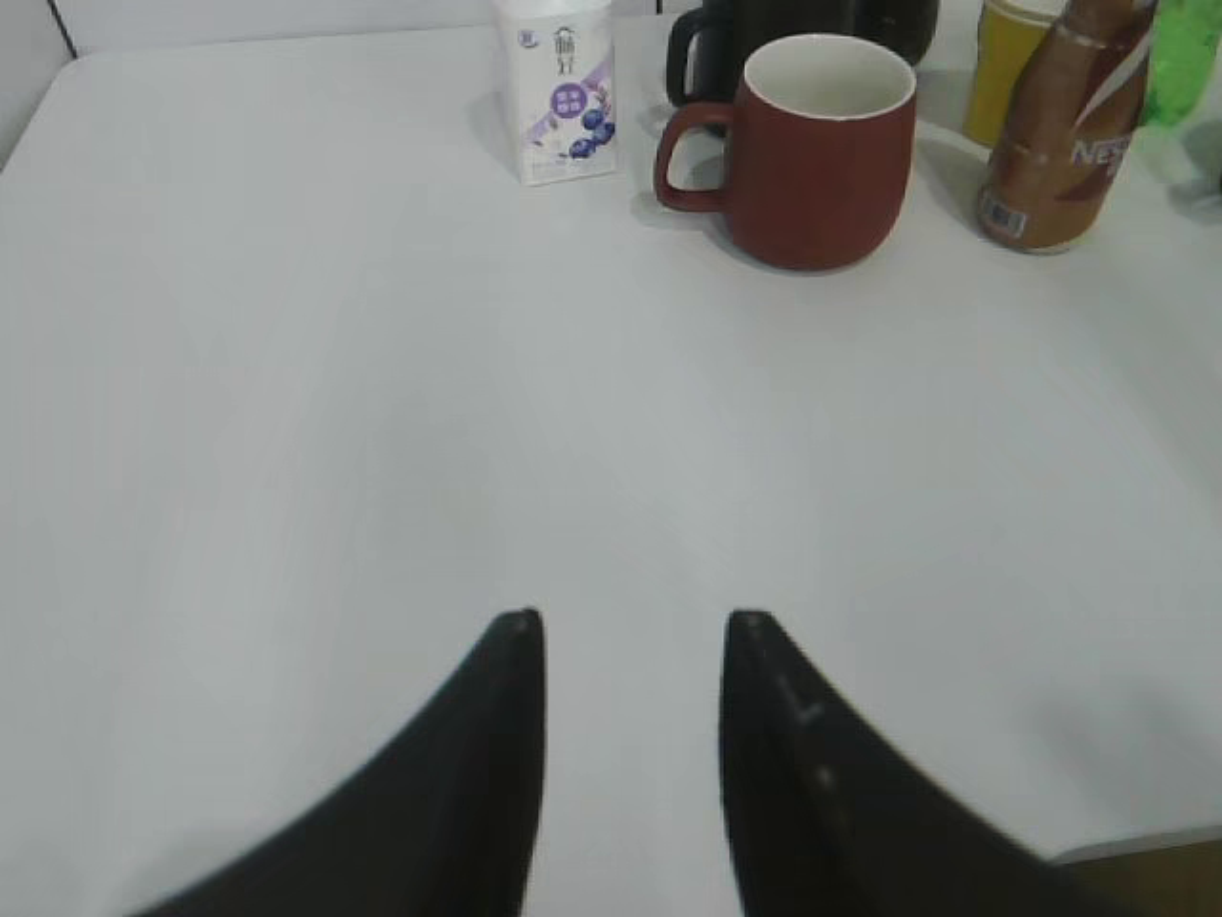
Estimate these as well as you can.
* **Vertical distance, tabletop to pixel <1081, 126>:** 67 mm
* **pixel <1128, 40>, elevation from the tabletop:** 102 mm
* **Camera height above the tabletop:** 289 mm
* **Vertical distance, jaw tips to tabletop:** 177 mm
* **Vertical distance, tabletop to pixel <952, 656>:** 0 mm
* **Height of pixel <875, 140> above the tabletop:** 76 mm
